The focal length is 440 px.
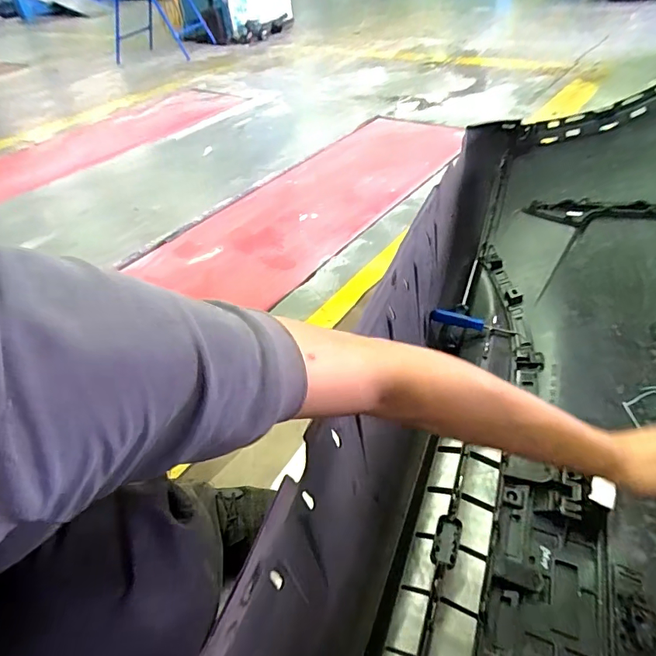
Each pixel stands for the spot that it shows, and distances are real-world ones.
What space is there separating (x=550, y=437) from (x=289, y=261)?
3.256 feet

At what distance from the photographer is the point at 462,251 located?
3.221 ft

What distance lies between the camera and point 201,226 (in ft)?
4.853

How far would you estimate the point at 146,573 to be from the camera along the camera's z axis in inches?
10.73

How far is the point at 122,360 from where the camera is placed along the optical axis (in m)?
0.215

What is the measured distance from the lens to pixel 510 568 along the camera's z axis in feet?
2.006

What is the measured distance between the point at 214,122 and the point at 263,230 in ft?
3.931

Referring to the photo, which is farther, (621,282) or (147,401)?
(621,282)

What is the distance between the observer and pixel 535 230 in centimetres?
100.8

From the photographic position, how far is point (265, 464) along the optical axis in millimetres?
789

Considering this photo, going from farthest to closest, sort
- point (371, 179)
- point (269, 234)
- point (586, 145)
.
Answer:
point (371, 179) → point (269, 234) → point (586, 145)

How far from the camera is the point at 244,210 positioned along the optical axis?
149.0cm

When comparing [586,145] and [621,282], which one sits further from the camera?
[586,145]

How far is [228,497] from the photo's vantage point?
680 mm

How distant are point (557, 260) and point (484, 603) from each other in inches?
27.45

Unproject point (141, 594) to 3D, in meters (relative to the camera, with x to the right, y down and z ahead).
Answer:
(-0.107, 0.153, 0.261)

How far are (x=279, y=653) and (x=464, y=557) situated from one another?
0.333 meters

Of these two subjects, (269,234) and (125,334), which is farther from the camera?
(269,234)

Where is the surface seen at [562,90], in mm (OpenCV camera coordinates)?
(1143, -1159, 2133)

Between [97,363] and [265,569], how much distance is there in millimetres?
240

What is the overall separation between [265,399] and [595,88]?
252.9cm

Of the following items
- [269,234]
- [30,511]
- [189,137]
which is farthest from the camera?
[189,137]

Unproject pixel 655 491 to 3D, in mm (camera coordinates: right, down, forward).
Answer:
(314, 156, 427)
